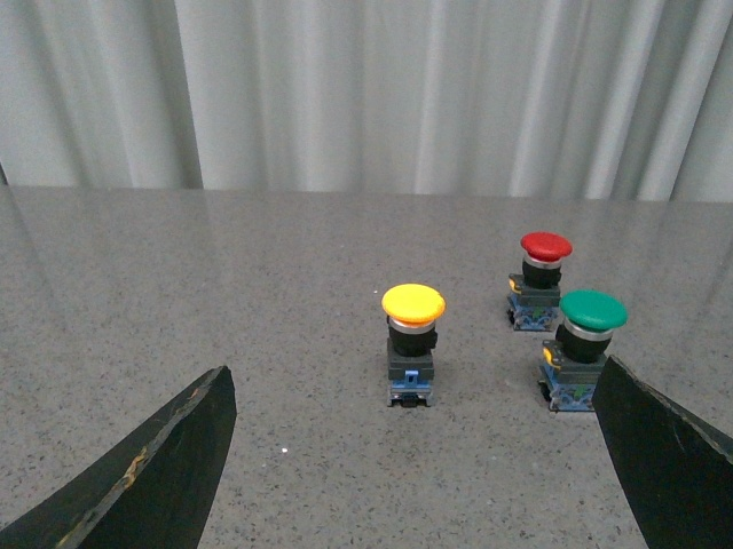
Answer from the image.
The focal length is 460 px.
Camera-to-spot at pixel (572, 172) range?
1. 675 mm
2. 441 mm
1
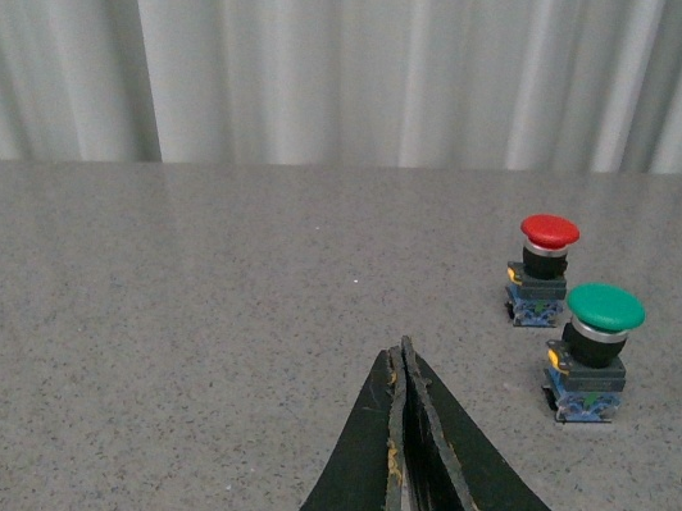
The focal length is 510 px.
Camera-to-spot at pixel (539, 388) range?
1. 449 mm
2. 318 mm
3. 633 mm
2
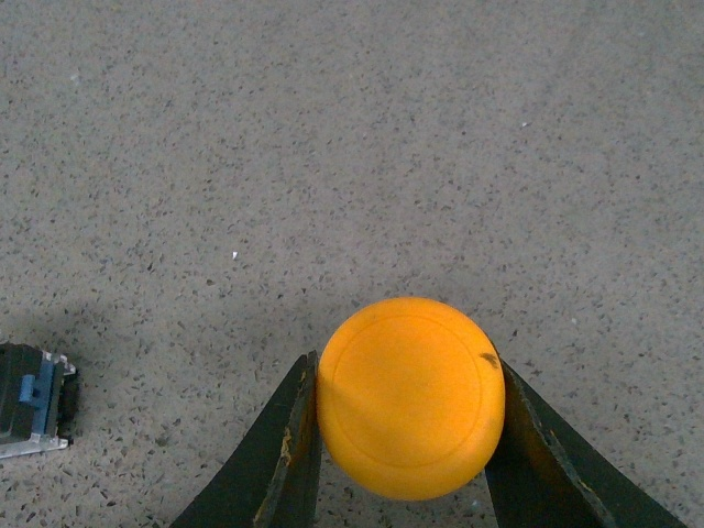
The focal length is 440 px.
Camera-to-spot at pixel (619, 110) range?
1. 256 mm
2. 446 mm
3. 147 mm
1
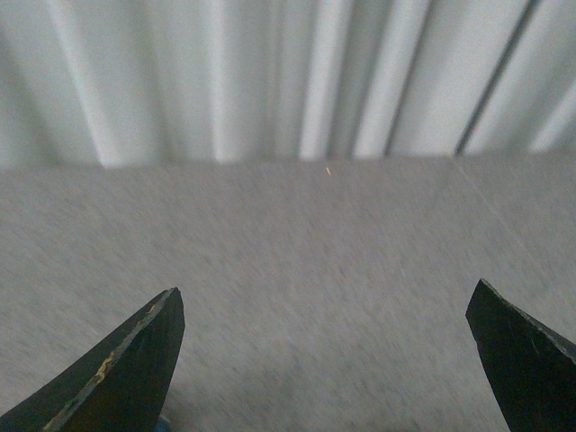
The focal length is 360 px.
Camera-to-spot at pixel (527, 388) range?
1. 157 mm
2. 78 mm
2
